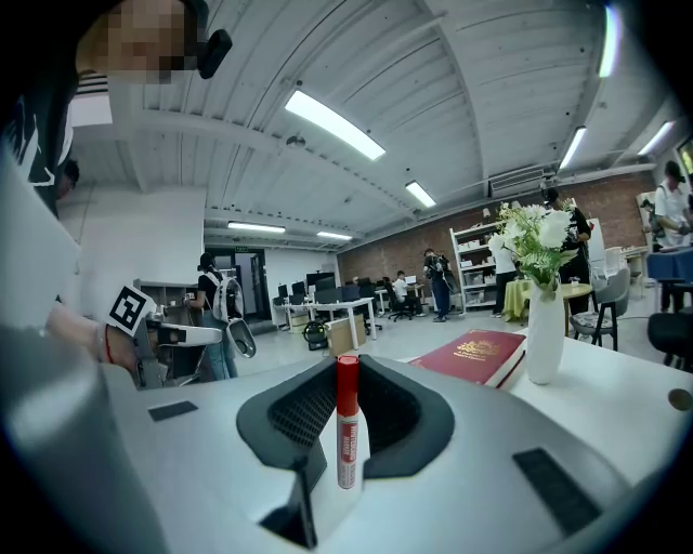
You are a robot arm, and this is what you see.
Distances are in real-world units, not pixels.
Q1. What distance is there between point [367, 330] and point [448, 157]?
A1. About 3.56 m.

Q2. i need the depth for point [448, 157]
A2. About 2.16 m.

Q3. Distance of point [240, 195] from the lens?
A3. About 2.45 m.

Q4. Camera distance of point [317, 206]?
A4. About 3.43 m.

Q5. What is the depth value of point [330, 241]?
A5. About 4.85 m.

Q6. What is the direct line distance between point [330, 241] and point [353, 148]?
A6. About 3.05 m.

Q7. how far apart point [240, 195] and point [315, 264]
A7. About 2.92 m.

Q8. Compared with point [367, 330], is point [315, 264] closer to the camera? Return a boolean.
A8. False

